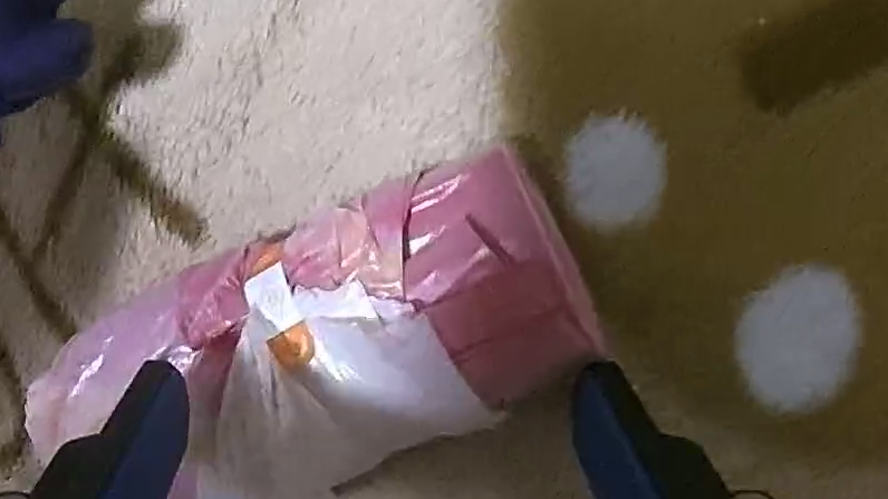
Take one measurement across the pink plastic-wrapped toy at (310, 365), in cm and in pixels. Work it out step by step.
Real span ≈ 4.7 cm
Edge pixels: (246, 246), (368, 470)
Span in pixels = sqrt((368 - 246)^2 + (470 - 246)^2) = 255 px
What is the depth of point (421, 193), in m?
0.115
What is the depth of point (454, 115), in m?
0.136
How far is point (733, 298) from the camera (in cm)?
11.4
